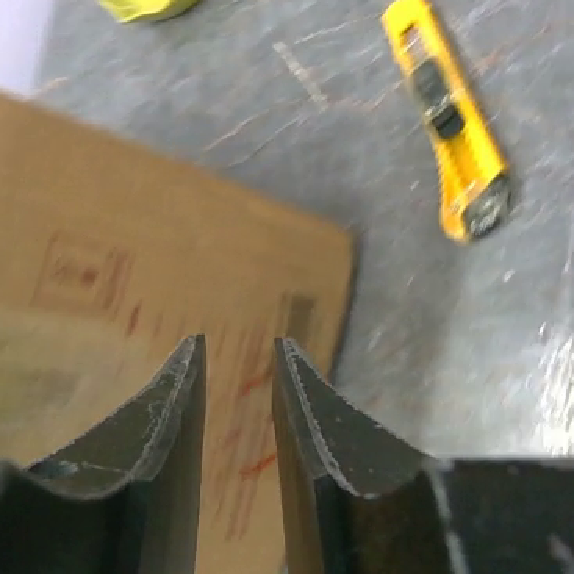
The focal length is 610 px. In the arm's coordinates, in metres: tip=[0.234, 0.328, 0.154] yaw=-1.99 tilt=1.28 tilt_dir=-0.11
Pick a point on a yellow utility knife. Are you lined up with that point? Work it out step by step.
Yellow utility knife: at (474, 179)
Going straight down, the gripper lands at: (495, 384)
Offset right in the image ≈ 0.006 m, after correcting for the viewing angle (in raw pixels, the point is left of the landing spot)
Offset up in the image ≈ 0.083 m
Image right, in the arm's axes = (cos(yaw), sin(yaw)) = (cos(-1.99), sin(-1.99)) = (-0.407, -0.913)
Image up, in the arm's axes = (-sin(yaw), cos(yaw)) = (0.913, -0.407)
Move = offset right · image right + offset up · image up = 0.006 · (-0.407, -0.913) + 0.083 · (0.913, -0.407) = (0.073, -0.039) m
Goal = tip + move = (0.234, 0.328) + (0.073, -0.039) = (0.307, 0.289) m
Length of the move = √(0.073² + (-0.039)²) = 0.083 m
Lined up (within 0.02 m)? 0.083 ≥ 0.02, so no
